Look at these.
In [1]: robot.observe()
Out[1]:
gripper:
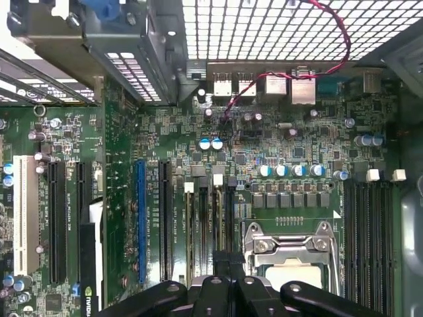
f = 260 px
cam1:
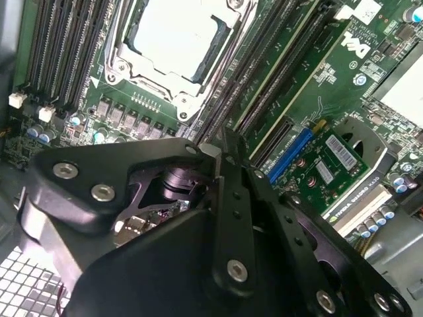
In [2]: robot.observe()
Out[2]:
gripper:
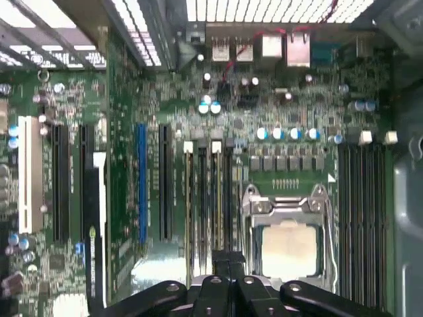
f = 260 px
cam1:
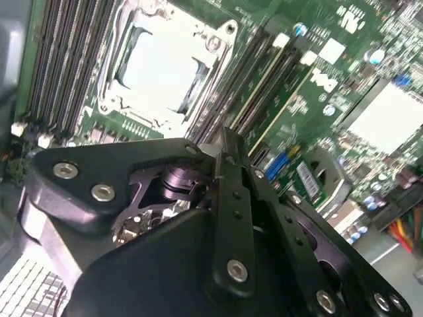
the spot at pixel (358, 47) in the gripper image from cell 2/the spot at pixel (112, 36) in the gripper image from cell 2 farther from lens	The spot at pixel (358, 47) in the gripper image from cell 2
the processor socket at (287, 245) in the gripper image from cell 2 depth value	0.204 m
